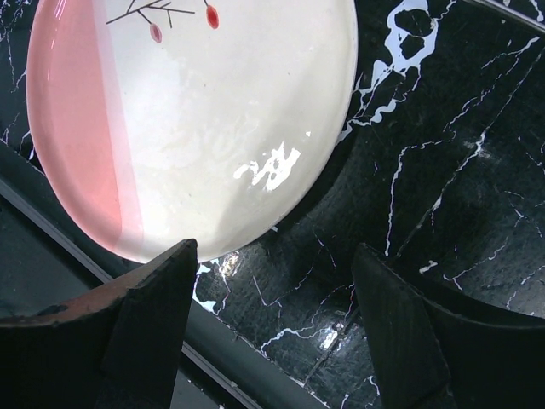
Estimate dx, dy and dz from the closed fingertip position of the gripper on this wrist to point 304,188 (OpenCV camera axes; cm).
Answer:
(1.5, -2.8, 0.6)

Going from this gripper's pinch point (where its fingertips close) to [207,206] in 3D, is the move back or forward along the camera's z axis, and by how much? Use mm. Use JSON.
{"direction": "forward", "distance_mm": 31}

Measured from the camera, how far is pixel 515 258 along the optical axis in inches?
5.55

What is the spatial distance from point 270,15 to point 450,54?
0.282 feet

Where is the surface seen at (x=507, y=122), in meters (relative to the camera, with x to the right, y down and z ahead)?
(0.098, -0.036, 0.139)

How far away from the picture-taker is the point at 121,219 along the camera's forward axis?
0.20 meters

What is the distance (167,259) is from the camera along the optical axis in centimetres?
12.0

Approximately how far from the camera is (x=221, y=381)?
19.6 cm

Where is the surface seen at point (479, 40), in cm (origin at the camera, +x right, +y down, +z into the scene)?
(8.7, -7.2, 14.1)

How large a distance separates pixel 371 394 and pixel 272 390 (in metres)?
0.06

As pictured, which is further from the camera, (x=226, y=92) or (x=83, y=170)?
(x=83, y=170)

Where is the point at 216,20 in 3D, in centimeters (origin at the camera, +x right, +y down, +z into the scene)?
(-3.1, -9.8, 17.3)

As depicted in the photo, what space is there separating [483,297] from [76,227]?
0.25 meters

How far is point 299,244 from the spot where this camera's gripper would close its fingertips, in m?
0.03

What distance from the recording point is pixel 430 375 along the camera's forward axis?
7.4cm

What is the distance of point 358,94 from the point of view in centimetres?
16.0

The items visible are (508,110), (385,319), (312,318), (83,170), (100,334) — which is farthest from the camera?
(83,170)

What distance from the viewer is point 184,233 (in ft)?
0.61

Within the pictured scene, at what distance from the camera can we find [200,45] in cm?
17.7

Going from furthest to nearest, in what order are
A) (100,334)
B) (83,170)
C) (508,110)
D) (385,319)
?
(83,170), (508,110), (385,319), (100,334)

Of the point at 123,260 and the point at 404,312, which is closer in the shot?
the point at 404,312

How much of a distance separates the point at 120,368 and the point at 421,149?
0.466 ft

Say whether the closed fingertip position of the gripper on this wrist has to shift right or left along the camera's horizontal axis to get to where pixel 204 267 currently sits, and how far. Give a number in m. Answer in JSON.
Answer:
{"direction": "left", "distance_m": 0.039}

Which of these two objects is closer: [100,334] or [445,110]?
[100,334]

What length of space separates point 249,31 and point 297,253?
11.6 cm

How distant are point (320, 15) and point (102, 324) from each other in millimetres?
151

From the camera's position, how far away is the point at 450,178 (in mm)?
148
